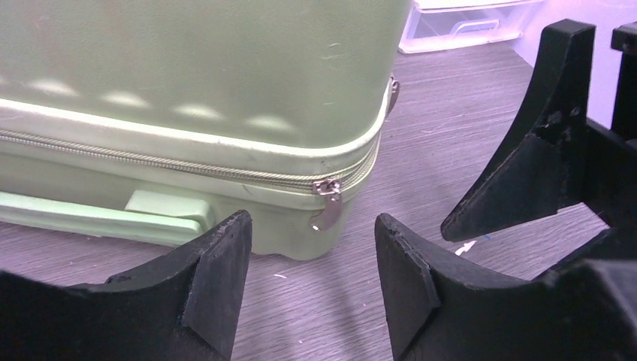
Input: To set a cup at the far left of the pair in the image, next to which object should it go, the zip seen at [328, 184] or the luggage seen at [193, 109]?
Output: the luggage
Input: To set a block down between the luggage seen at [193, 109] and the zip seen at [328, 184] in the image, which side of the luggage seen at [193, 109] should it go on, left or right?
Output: right
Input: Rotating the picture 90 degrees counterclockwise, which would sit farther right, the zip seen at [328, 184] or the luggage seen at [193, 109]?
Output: the zip
